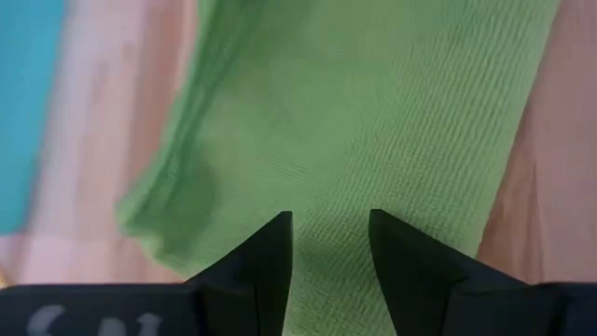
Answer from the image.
Is the green towel near column 349, row 107 positioned to the left or right of the gripper in this frame?
right
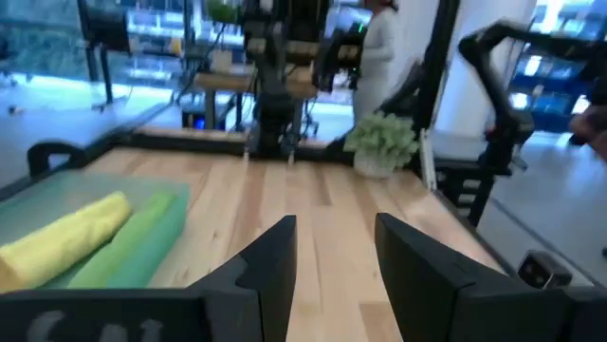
Is the green towel near column 91, row 278 positioned to the left or right of the gripper in this frame?
left
